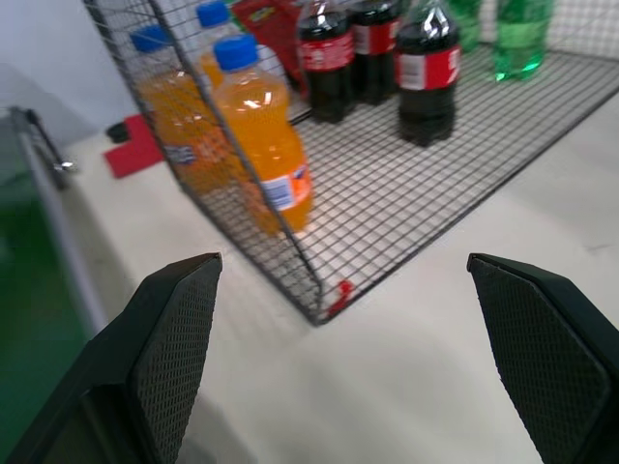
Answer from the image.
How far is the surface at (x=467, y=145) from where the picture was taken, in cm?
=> 40.0cm
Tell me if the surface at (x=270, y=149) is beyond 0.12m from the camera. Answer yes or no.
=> Yes
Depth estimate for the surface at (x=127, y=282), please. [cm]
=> 34.5cm
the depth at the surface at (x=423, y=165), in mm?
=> 387mm
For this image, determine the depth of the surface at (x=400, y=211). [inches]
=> 13.6in
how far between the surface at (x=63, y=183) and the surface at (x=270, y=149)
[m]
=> 0.347m
